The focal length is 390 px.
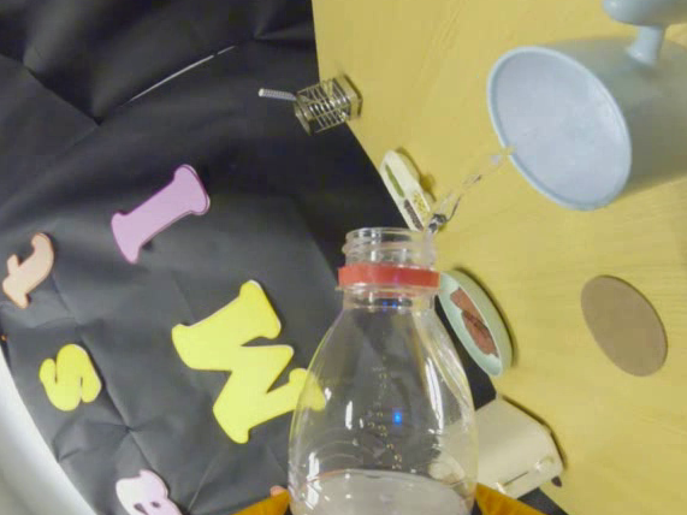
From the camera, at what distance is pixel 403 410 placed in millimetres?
93

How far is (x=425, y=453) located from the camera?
8.9cm

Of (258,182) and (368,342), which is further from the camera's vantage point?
(258,182)

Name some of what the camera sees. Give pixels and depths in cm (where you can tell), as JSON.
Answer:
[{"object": "pale blue cup", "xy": [609, 108]}, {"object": "cream block", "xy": [514, 445], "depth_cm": 46.3}, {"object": "clear plastic bottle", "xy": [382, 451]}, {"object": "round brown coaster", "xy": [623, 325], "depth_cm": 26.6}, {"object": "thin clear stream", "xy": [473, 178]}, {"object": "cream clip", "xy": [407, 187], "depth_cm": 62.7}]

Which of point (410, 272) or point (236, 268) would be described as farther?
point (236, 268)

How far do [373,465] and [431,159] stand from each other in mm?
495

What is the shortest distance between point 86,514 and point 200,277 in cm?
117.0

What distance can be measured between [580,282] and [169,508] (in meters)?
1.194

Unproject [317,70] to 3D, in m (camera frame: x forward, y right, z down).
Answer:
(0.893, -0.075, -0.550)

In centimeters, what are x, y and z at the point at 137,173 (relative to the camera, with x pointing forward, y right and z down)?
(92.6, -53.8, -27.9)

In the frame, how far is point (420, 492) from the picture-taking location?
8.5 centimetres

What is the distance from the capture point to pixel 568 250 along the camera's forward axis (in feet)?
1.029

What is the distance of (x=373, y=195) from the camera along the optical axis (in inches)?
32.98

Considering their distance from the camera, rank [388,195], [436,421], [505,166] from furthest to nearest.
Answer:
1. [388,195]
2. [505,166]
3. [436,421]

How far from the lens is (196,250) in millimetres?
879

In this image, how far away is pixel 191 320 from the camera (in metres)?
0.867

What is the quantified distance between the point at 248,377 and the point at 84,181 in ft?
2.634

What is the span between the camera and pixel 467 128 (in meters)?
0.383
